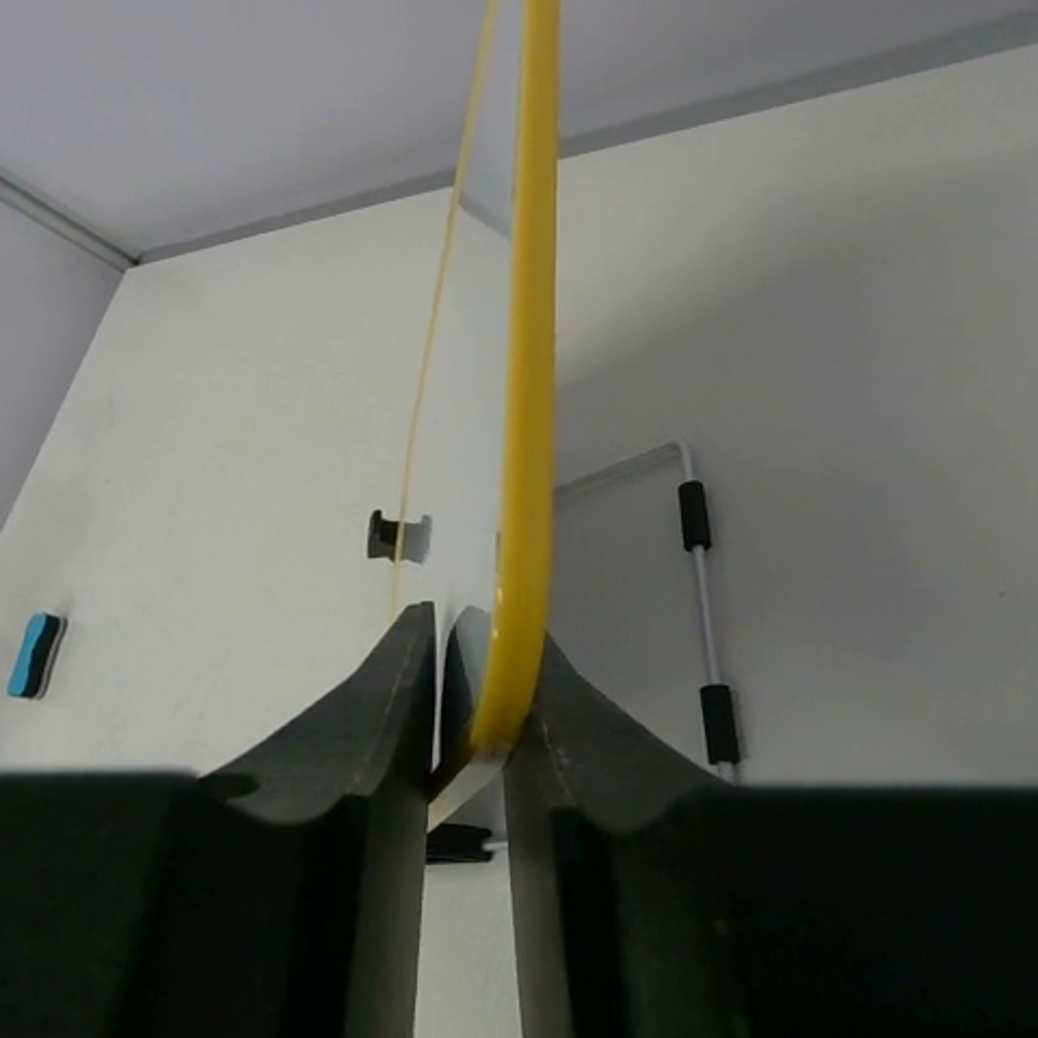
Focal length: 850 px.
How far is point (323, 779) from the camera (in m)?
0.077
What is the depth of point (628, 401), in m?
0.380
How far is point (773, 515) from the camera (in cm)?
30.9
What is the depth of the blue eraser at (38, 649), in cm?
70.2
